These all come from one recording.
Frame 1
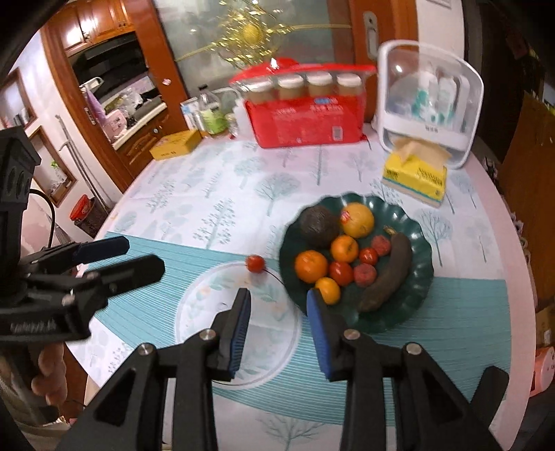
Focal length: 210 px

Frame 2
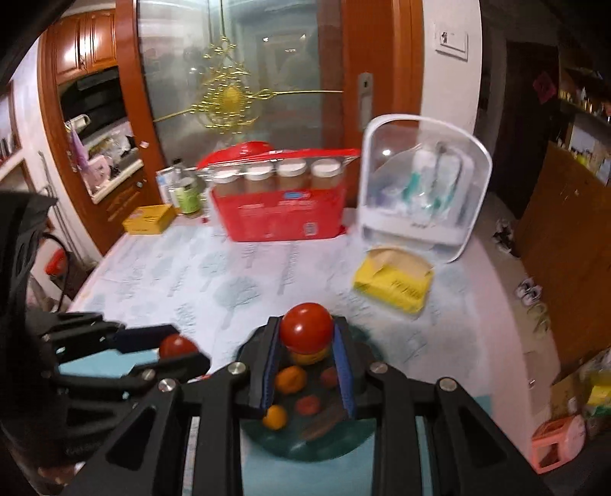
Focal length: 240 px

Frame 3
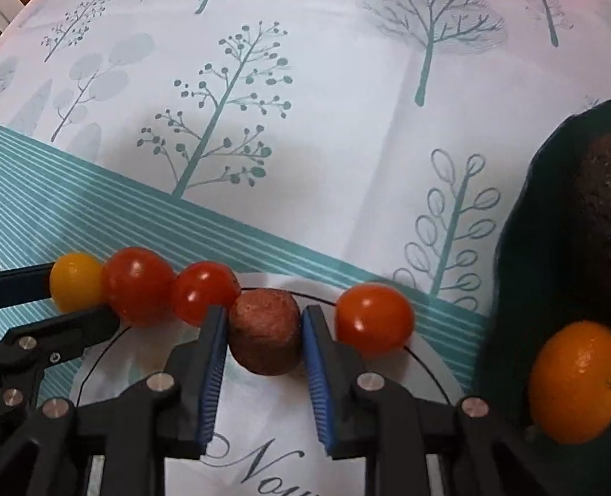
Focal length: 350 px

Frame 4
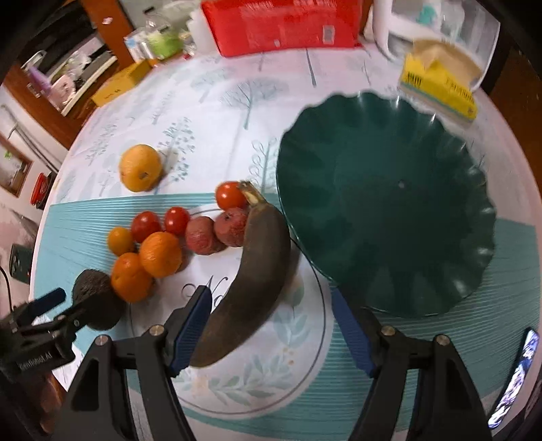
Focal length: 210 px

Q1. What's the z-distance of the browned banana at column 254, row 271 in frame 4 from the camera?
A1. The browned banana at column 254, row 271 in frame 4 is at a depth of 13.3 centimeters.

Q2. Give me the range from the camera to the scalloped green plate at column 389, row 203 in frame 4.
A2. In camera coordinates, the scalloped green plate at column 389, row 203 in frame 4 has a depth of 15.8 centimeters.

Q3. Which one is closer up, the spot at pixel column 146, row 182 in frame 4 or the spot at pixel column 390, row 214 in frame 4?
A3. Between the spot at pixel column 146, row 182 in frame 4 and the spot at pixel column 390, row 214 in frame 4, the one more in the foreground is the spot at pixel column 390, row 214 in frame 4.

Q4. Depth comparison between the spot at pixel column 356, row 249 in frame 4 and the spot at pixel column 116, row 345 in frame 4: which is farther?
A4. Of the two, the spot at pixel column 356, row 249 in frame 4 and the spot at pixel column 116, row 345 in frame 4, the farther is the spot at pixel column 356, row 249 in frame 4.

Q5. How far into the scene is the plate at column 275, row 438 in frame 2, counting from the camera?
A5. The image puts the plate at column 275, row 438 in frame 2 at a depth of 24.4 centimeters.

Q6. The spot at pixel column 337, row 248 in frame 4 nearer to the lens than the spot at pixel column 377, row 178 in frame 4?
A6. Yep

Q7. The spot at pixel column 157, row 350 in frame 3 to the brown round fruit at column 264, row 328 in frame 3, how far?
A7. The actual distance between the spot at pixel column 157, row 350 in frame 3 and the brown round fruit at column 264, row 328 in frame 3 is close to 6.2 centimeters.

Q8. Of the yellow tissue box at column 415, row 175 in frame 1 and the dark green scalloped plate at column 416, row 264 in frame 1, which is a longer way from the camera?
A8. Between the dark green scalloped plate at column 416, row 264 in frame 1 and the yellow tissue box at column 415, row 175 in frame 1, the one that lies farther from the camera is the yellow tissue box.

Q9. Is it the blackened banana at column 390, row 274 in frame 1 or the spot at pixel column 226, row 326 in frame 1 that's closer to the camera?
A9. For the blackened banana at column 390, row 274 in frame 1 versus the spot at pixel column 226, row 326 in frame 1, closer to the camera is the spot at pixel column 226, row 326 in frame 1.

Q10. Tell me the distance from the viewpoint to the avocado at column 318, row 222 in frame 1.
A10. Along the camera's viewing axis, the avocado at column 318, row 222 in frame 1 is 29.3 centimeters out.

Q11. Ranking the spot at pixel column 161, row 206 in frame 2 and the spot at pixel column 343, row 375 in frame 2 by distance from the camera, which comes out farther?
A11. Between the spot at pixel column 343, row 375 in frame 2 and the spot at pixel column 161, row 206 in frame 2, the one that lies farther from the camera is the spot at pixel column 161, row 206 in frame 2.

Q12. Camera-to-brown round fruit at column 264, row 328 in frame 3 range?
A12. The distance from the camera to the brown round fruit at column 264, row 328 in frame 3 is 11.2 centimeters.

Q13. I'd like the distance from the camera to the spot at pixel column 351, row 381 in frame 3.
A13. The z-distance from the camera to the spot at pixel column 351, row 381 in frame 3 is 8.2 centimeters.

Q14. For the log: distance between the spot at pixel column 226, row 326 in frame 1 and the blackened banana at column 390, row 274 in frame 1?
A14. The Euclidean distance from the spot at pixel column 226, row 326 in frame 1 to the blackened banana at column 390, row 274 in frame 1 measures 23.8 centimeters.

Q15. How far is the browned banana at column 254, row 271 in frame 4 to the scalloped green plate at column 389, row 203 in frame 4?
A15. The scalloped green plate at column 389, row 203 in frame 4 lies at a distance from the browned banana at column 254, row 271 in frame 4 of about 12.7 centimeters.

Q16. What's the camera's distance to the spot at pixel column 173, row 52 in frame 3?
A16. From the lens, the spot at pixel column 173, row 52 in frame 3 is about 18.8 centimeters away.

